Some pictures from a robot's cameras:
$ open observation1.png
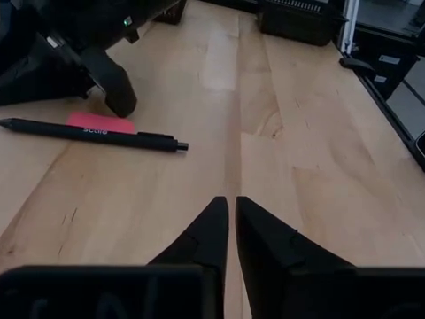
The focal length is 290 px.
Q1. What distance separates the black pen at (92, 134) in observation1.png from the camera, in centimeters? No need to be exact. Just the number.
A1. 22

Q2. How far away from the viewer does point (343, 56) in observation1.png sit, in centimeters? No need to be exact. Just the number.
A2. 52

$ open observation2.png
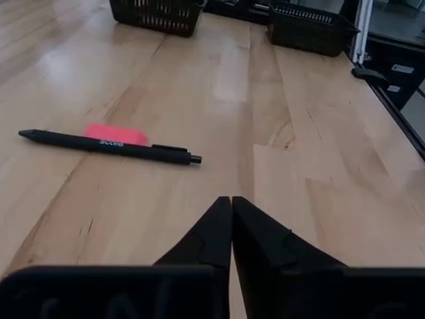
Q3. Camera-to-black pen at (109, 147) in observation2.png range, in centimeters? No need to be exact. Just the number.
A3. 23

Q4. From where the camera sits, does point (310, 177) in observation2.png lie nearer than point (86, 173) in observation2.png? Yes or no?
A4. no

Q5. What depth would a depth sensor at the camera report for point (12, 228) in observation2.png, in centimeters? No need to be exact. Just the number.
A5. 17

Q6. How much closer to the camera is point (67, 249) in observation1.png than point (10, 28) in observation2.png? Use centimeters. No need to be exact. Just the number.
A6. 21

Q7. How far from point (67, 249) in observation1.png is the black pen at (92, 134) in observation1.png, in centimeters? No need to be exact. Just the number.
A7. 10

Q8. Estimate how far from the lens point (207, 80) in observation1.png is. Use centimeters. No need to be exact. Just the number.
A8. 34

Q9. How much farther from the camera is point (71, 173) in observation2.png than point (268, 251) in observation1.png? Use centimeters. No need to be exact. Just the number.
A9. 14

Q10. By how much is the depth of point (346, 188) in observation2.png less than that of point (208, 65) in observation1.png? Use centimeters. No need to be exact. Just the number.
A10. 12

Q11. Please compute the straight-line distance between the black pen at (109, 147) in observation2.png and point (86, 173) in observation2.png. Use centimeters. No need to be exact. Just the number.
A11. 3

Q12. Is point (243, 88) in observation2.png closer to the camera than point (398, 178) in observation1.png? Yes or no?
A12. no

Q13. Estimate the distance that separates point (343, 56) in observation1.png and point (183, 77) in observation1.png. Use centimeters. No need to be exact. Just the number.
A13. 34

